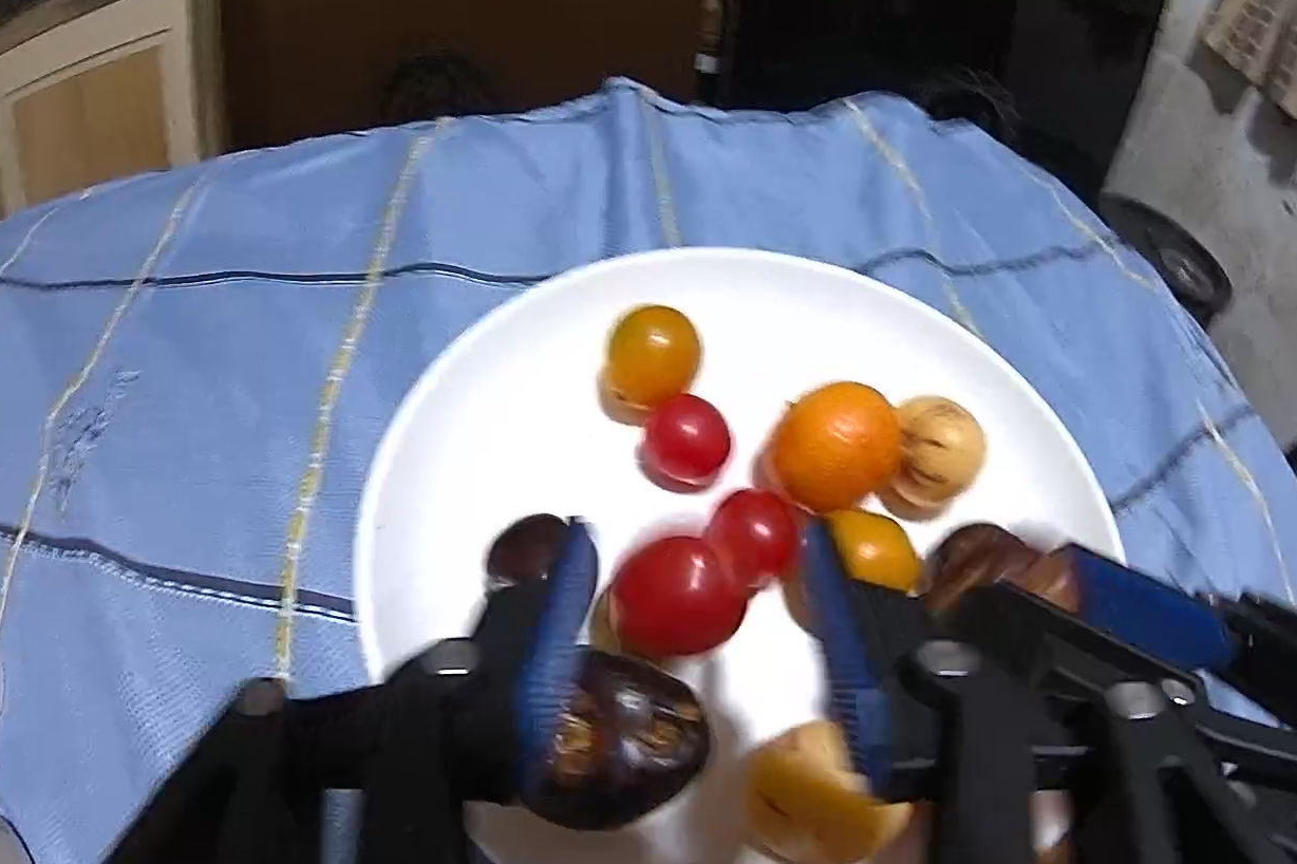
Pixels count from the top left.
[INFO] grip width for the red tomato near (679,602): 3.6 cm.
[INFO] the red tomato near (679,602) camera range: 17.1 cm.
